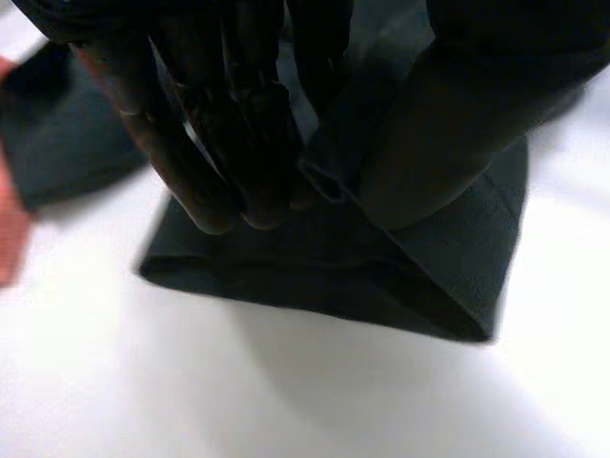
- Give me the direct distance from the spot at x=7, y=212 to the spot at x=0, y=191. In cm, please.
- Close to 2.4 cm.
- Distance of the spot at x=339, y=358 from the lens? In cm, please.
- It's roughly 16.1 cm from the lens.
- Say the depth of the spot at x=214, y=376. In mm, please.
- Roughly 171 mm from the viewpoint.
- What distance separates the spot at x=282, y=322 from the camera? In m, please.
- About 0.175 m from the camera.
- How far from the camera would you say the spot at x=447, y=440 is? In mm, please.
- It's about 139 mm away.
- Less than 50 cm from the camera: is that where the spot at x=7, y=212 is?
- yep
